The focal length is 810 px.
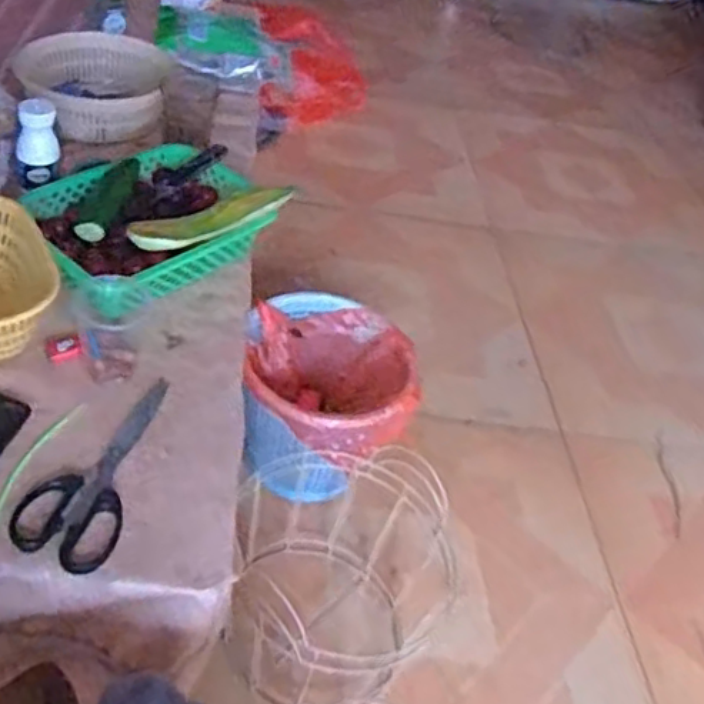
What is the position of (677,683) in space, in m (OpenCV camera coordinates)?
(0.403, 0.412, 1.161)

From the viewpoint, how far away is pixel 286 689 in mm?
1011

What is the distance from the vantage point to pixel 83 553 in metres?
0.586

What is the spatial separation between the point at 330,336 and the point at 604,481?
0.514 metres

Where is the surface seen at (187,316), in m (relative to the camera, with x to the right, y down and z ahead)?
(-0.165, -0.037, 0.795)

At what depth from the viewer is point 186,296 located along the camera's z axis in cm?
81.6

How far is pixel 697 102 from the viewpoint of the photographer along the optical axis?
2.429m

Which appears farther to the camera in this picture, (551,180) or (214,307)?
(551,180)

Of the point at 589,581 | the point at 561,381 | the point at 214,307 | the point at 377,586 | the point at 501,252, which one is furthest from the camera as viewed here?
the point at 501,252

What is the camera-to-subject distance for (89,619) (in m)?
0.619

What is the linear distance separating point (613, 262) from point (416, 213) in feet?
1.509

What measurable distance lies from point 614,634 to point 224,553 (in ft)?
2.444

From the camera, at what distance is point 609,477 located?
1383mm

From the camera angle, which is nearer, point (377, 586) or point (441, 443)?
point (377, 586)

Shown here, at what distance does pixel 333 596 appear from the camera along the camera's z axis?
1.109 m

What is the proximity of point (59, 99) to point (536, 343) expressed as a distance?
40.48 inches

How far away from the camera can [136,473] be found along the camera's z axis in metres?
0.669

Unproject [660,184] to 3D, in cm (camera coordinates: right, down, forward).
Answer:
(80.5, -45.4, 223.6)

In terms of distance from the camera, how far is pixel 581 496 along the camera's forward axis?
1.356 meters

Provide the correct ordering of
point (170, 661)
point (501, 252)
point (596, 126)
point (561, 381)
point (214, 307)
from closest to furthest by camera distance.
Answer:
point (170, 661), point (214, 307), point (561, 381), point (501, 252), point (596, 126)

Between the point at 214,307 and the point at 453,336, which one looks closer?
the point at 214,307

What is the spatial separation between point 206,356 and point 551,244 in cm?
136.0

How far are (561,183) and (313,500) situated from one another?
132.5 cm
